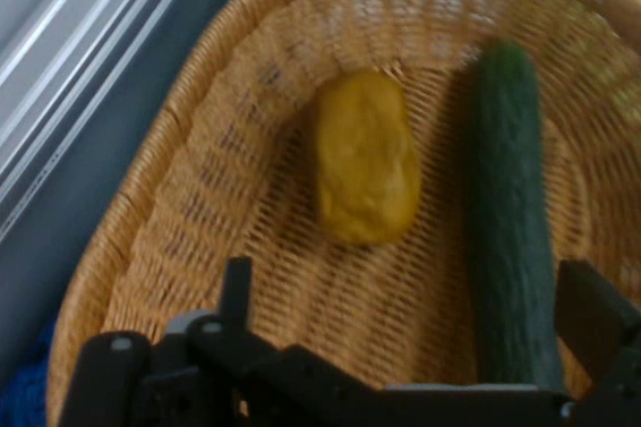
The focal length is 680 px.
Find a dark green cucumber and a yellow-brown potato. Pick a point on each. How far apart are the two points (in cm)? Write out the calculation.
Dark green cucumber: at (511, 211), depth ≈ 33.1 cm
Yellow-brown potato: at (366, 172), depth ≈ 32.9 cm
Difference in the image plane ≈ 7.2 cm
Depth difference = 33.1 − 32.9 = 0.2 cm
Distance = √(difference in the image plane² + depth difference²) = √(7.2² + 0.2²) = 7.2 cm
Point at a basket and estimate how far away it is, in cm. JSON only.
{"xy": [264, 13], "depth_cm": 35.9}
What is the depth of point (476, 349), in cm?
31.7
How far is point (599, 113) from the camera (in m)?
0.371
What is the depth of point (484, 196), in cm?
34.2
